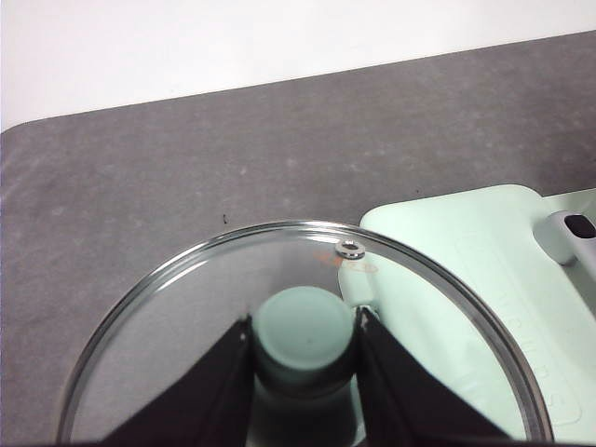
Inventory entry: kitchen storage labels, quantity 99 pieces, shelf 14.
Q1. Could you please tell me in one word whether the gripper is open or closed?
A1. Closed

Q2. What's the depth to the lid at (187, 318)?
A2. around 165 millimeters

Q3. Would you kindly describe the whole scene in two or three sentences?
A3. A round glass lid with a metal rim and a mint-green knob is in the foreground, with dark gripper fingers on either side of the knob. Behind it, a flat mint-green object with rounded corners is on the right, on a dark greyish-brown surface. A plain white area is visible along the top of the photo.

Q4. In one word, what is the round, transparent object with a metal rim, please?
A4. Lid

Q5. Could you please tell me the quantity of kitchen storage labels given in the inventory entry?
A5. The inventory entry lists 99 pieces.

